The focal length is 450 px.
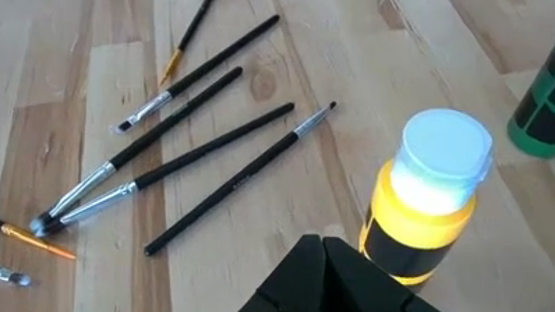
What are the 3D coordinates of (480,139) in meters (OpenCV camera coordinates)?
(0.060, -0.005, 0.132)

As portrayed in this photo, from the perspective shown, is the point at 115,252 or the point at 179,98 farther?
the point at 179,98

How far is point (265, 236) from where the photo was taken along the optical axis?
0.733 ft

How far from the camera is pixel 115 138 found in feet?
0.863

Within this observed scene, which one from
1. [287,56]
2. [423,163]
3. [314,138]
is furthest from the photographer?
[287,56]

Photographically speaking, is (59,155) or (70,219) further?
(59,155)

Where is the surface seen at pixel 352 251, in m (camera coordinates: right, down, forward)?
(0.016, 0.020, 0.094)

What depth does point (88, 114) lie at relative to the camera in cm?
27.5

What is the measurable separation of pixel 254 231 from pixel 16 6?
26.6 centimetres

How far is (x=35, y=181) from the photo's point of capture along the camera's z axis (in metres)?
0.244

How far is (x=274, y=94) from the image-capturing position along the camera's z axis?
285 millimetres

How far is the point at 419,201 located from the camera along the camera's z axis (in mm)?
139

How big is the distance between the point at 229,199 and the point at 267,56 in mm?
116

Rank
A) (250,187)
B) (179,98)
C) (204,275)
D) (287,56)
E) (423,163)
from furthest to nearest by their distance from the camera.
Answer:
(287,56) → (179,98) → (250,187) → (204,275) → (423,163)

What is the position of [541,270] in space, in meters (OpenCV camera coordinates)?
(0.127, 0.055, 0.211)

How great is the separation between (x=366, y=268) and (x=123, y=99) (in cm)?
23.4

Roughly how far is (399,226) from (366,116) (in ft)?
0.443

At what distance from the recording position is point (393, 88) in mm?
289

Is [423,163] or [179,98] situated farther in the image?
[179,98]

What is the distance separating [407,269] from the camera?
16.3 centimetres

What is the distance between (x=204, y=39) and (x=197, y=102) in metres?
0.064

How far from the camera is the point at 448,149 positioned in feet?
0.429

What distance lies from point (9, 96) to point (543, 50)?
0.353m
